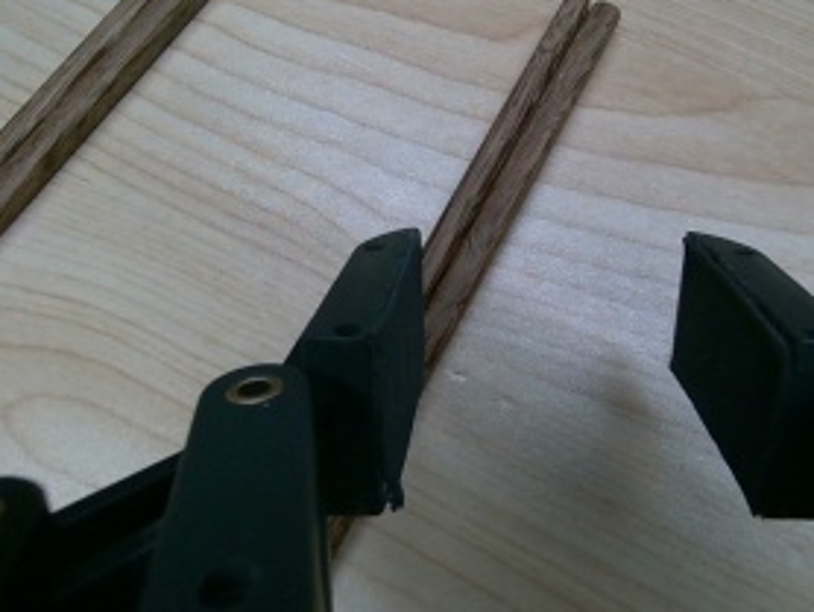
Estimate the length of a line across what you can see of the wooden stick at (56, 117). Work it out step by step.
Actual size ≈ 1.4 cm
Opposite edges: (33, 97), (81, 140)
Apparent size = √((81 − 33)² + (140 − 97)²) = 64 px
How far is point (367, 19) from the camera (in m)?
0.155
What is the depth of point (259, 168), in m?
0.137
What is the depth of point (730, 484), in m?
0.113
